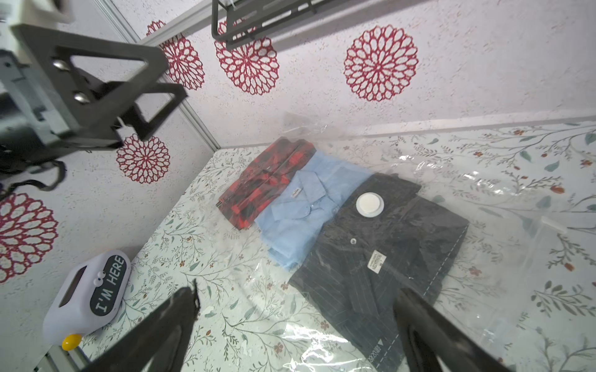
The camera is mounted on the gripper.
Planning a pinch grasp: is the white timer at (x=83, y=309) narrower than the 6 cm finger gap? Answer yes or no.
No.

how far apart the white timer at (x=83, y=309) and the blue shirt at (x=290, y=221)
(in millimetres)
525 mm.

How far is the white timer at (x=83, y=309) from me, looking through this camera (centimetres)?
49.1 cm.

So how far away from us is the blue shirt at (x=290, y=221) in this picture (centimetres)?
50.4 cm.

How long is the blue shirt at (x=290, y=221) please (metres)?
0.288 m.

